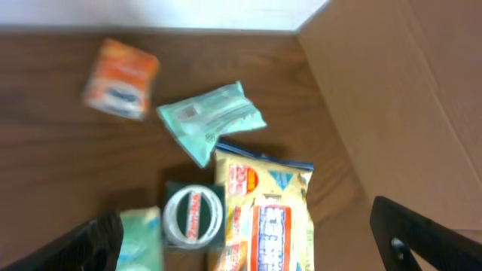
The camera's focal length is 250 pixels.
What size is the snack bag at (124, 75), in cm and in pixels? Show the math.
Real span ~ 7.9 cm
Endpoints: (111, 113), (135, 49)
Span in the image = sqrt((135 - 111)**2 + (113 - 49)**2) = 68 px
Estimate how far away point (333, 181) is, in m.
0.429
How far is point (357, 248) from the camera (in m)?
0.408
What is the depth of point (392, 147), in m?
0.406
